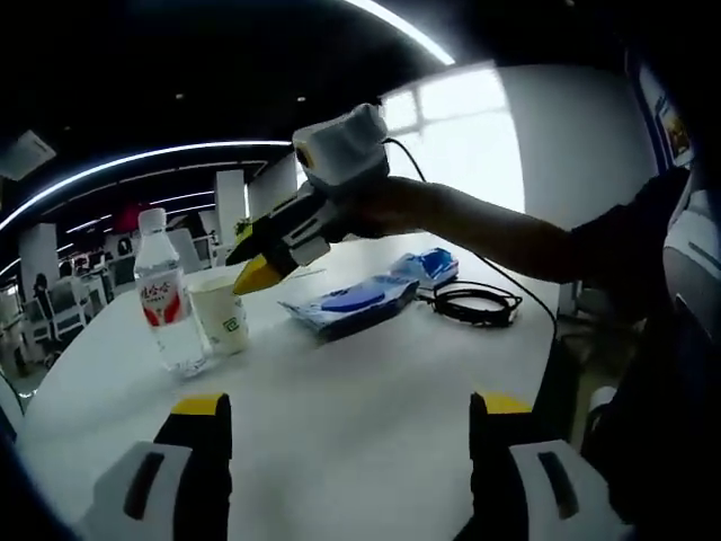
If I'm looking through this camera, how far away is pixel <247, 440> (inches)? Close to 5.2 inches.
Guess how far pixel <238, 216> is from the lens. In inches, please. 205.1 inches from the camera.
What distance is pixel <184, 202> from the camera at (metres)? The camera is 4.601 metres from pixel <184, 202>.
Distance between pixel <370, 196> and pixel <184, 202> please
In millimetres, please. I get 6555 millimetres.
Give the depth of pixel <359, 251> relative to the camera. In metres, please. About 0.969 metres from the camera.
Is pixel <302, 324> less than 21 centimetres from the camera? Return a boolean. False
